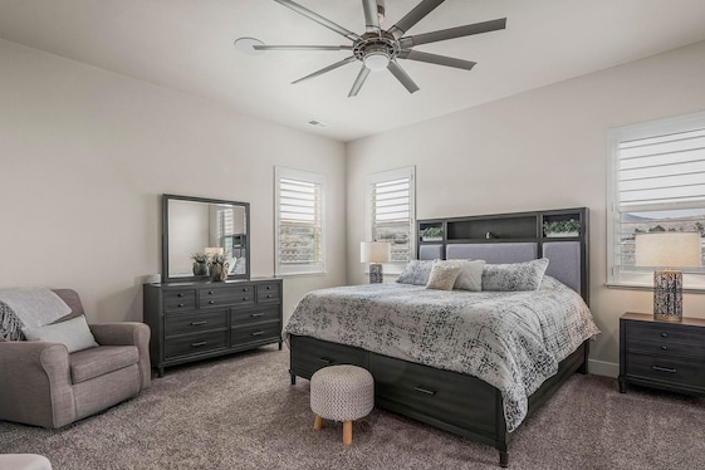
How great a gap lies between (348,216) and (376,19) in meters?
4.13

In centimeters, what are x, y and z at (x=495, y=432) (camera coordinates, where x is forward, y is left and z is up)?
(221, -84, -116)

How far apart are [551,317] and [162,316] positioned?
142 inches

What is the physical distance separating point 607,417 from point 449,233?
105 inches

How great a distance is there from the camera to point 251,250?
205 inches

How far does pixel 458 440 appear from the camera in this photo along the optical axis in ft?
8.07

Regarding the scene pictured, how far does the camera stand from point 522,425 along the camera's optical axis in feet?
8.56

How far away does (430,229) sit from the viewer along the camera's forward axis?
514 cm

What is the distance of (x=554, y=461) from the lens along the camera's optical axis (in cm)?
221

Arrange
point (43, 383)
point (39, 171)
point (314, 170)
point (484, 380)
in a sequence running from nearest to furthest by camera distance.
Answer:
point (484, 380) → point (43, 383) → point (39, 171) → point (314, 170)

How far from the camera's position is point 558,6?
2806 mm

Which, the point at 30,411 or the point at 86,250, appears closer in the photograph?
the point at 30,411

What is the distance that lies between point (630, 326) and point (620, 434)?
1.03m

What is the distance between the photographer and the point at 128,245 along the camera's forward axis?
4.13 meters

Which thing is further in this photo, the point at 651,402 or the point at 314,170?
the point at 314,170

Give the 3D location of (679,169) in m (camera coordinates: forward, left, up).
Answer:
(3.42, -2.97, 0.60)

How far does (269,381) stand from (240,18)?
3.16 metres

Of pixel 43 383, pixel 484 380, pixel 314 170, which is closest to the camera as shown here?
pixel 484 380

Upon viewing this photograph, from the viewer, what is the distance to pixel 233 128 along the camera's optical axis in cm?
503

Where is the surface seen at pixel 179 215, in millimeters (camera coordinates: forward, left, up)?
(4481, 2002, 225)

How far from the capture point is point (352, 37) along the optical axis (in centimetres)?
272

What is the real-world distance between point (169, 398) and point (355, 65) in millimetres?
3462

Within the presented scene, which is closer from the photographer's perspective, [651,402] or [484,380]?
[484,380]
